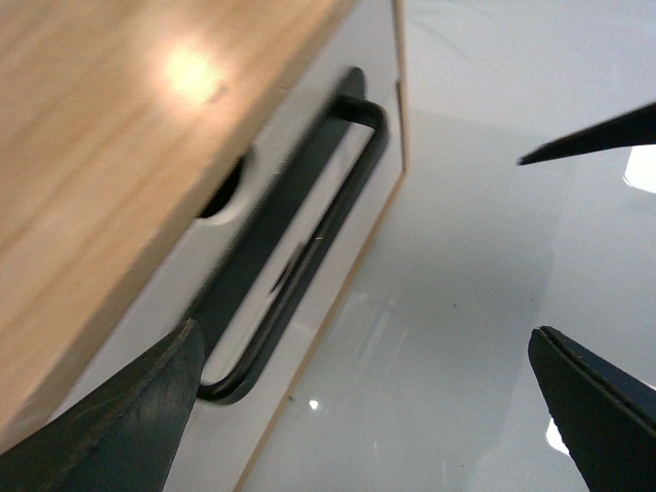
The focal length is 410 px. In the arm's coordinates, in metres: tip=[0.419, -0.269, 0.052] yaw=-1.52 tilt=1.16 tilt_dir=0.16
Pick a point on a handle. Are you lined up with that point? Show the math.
Handle: pixel (354, 110)
Spot straight below the gripper: (416, 470)
Offset right in the picture ≈ -0.005 m
Offset up in the picture ≈ 0.144 m
Picture right, in the arm's axes = (cos(yaw), sin(yaw)) = (cos(-1.52), sin(-1.52)) = (0.051, -0.999)
Picture up, in the arm's axes = (-sin(yaw), cos(yaw)) = (0.999, 0.051)
Move = offset right × picture right + offset up × picture up = -0.005 × (0.051, -0.999) + 0.144 × (0.999, 0.051) = (0.144, 0.012) m
Target = tip + move = (0.419, -0.269) + (0.144, 0.012) = (0.563, -0.257) m
Distance to move = √(0.144² + 0.012²) = 0.144 m
Lined up (within 0.02 m)? 0.144 ≥ 0.02, so no
